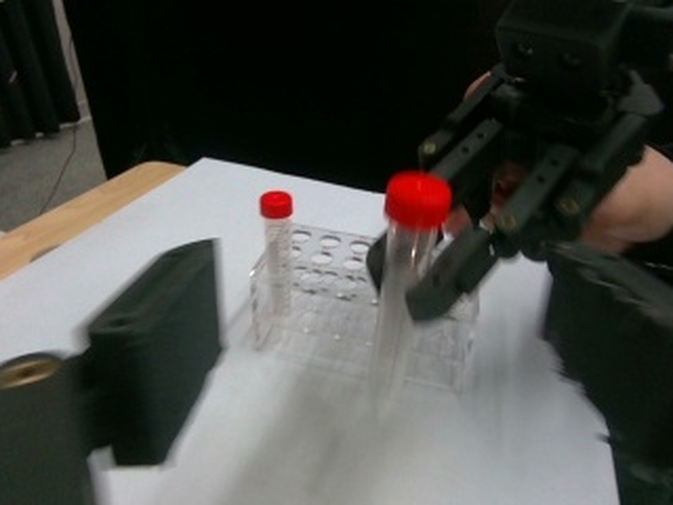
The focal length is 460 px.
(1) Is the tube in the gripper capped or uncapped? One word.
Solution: Capped
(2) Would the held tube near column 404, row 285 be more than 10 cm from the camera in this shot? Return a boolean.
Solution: True
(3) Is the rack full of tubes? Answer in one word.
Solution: No
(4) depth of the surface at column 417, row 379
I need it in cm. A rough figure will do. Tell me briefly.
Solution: Depth: 33 cm.
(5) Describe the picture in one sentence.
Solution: A black gripper holds a clear tube with a red cap in front of a clear plastic rack holding another red-capped tube on a white surface.
